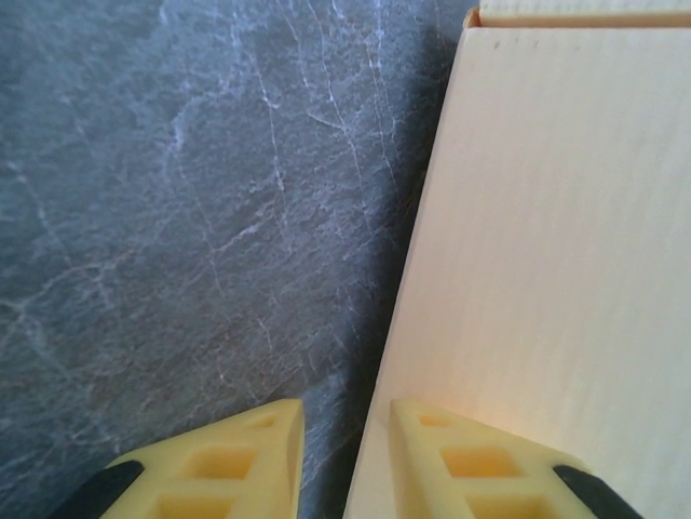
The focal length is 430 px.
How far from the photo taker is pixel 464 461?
0.072m

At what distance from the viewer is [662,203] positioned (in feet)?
0.221

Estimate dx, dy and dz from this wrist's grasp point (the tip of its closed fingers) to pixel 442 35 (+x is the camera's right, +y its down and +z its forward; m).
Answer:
(0.023, -0.087, 0.005)

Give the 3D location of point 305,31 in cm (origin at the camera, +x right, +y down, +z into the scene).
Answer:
(-0.6, -3.9, 7.2)

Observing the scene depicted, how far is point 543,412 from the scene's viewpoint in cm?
7.7

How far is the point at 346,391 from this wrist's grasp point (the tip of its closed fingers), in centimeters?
1.3

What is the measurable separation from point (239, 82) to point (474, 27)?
5.0cm

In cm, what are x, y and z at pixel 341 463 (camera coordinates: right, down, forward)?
(0.0, 5.5, 11.4)

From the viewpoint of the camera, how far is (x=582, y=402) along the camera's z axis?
2.88 inches

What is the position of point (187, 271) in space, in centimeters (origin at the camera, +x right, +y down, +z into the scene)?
(-2.4, 0.2, 6.8)

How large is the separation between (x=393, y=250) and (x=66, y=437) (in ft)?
0.247

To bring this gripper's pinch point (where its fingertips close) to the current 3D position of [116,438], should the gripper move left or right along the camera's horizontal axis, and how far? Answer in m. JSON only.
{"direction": "left", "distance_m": 0.036}

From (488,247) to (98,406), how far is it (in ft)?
0.233

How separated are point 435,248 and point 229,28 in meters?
0.053

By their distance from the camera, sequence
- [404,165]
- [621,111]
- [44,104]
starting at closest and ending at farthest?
[44,104], [621,111], [404,165]

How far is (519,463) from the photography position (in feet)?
0.210

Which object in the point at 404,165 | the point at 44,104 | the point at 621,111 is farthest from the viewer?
the point at 404,165

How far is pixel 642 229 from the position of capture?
0.225 ft

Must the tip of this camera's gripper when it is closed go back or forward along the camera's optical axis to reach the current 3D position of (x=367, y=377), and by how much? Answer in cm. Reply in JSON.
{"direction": "forward", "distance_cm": 1.9}

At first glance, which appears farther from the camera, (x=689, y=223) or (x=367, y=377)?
(x=367, y=377)

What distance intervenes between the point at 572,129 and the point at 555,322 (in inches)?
1.35

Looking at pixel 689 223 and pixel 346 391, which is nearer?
pixel 689 223

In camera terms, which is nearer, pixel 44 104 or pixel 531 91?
pixel 44 104

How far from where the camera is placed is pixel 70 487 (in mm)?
63

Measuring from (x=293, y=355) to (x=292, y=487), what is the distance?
0.025m

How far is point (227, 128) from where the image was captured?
66mm

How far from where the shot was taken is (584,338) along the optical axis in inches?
2.88
